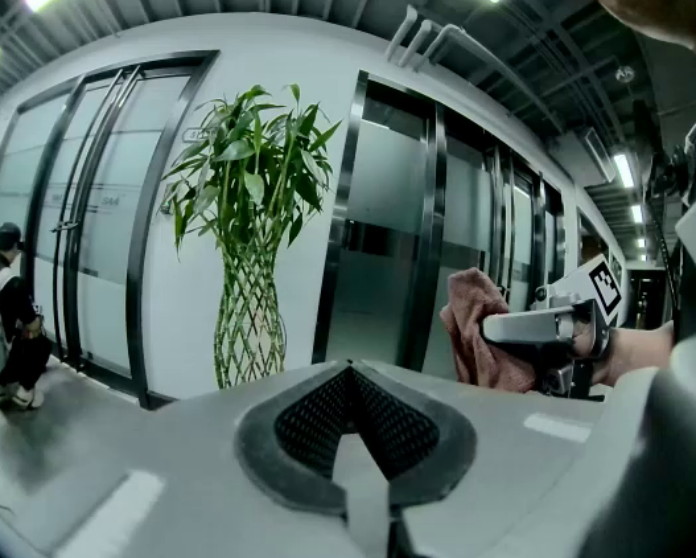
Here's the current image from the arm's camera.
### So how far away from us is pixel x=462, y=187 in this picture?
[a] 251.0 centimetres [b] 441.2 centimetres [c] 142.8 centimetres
[c]

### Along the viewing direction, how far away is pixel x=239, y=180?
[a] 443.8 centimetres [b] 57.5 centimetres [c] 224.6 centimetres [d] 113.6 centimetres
[b]

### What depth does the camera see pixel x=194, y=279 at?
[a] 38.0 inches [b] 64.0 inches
[a]

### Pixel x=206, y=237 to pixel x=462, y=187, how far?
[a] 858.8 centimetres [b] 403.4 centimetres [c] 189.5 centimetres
[c]

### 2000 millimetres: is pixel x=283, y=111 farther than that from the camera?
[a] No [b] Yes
[a]

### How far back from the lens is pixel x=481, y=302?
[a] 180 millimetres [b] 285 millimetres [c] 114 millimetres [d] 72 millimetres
[a]

